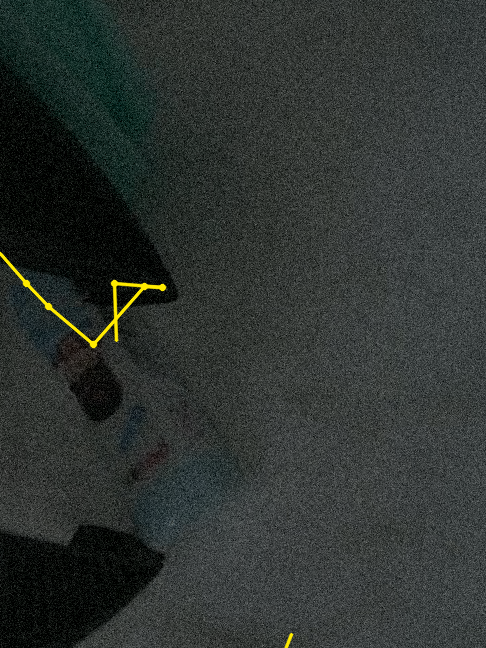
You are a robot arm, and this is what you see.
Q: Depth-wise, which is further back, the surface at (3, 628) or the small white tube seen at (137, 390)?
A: the small white tube seen at (137, 390)
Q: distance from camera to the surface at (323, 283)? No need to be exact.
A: around 6 inches
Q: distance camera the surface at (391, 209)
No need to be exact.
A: around 6 inches
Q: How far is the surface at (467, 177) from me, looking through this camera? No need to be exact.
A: around 5 inches
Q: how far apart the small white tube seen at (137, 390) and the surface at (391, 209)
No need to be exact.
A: around 3 inches
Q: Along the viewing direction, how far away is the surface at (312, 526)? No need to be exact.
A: around 5 inches
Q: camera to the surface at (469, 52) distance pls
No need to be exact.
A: around 5 inches
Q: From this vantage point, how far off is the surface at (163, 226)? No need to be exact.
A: around 6 inches
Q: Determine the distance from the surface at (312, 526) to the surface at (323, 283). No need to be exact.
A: around 2 inches
